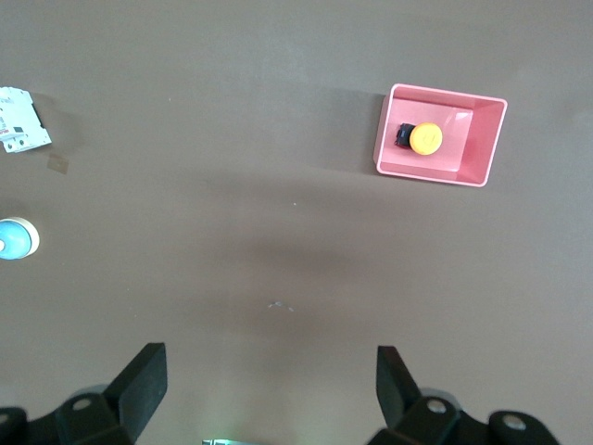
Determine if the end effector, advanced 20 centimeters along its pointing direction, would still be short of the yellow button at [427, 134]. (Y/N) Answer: Y
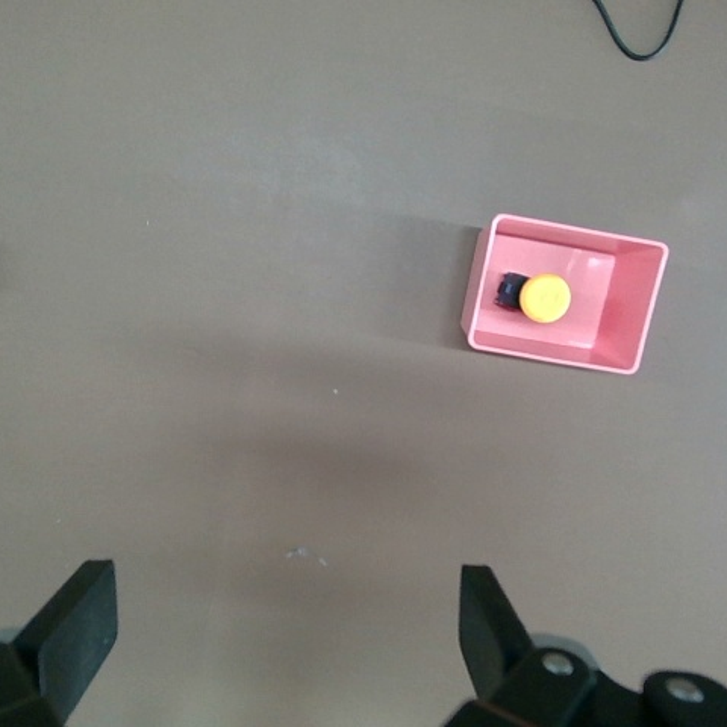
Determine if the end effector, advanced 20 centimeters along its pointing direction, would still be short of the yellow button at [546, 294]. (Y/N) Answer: Y
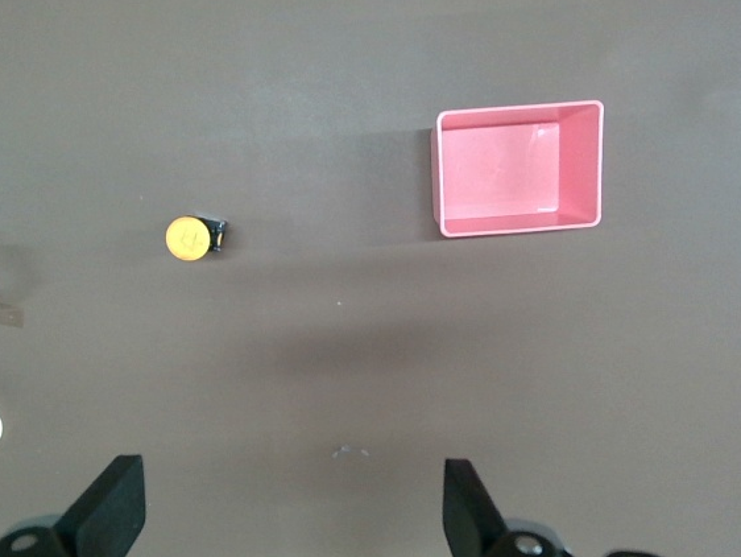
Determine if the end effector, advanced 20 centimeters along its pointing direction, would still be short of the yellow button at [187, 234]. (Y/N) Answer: Y
